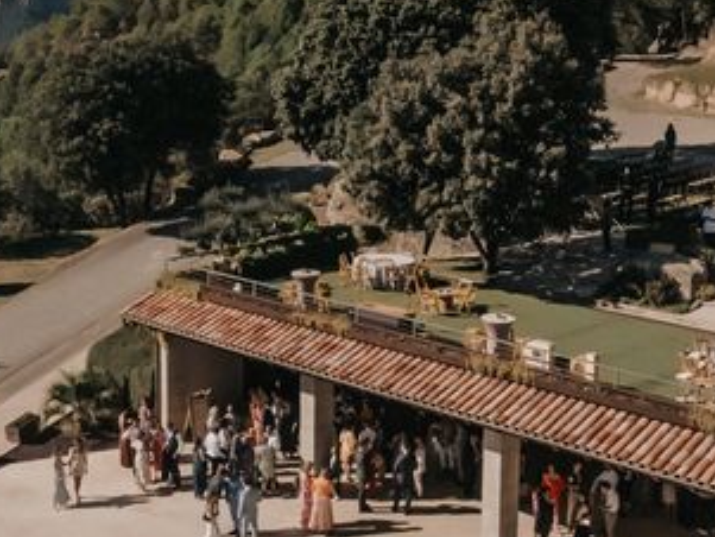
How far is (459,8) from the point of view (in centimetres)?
4990

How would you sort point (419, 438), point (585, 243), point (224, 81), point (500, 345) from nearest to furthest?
point (500, 345) < point (419, 438) < point (585, 243) < point (224, 81)

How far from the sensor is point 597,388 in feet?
71.6

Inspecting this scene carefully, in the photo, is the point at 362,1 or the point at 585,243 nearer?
the point at 585,243

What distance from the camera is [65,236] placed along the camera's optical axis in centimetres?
6246

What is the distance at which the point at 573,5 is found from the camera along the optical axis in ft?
167

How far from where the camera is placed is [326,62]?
49560 millimetres

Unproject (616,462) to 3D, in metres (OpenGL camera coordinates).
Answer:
(4.26, -3.19, -20.59)

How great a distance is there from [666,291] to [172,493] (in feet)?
43.0

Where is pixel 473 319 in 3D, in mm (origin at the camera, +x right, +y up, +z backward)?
(2715, -1190, -29344)

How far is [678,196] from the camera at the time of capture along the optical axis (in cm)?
4011

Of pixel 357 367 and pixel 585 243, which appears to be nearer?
pixel 357 367

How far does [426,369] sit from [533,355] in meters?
2.22

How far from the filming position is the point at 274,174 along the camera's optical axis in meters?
63.1

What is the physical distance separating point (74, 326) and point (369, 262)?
13.7m

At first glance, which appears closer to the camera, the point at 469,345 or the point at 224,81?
the point at 469,345

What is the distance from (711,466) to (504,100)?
14.9 metres

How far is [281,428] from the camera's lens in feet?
96.3

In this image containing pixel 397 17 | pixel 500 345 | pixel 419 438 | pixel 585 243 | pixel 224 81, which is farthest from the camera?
pixel 224 81

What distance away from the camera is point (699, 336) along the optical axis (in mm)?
26617

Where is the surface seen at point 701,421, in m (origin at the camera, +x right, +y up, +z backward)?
(5.63, -2.52, -20.34)

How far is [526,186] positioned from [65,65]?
32496mm

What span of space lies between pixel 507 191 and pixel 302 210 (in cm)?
1417
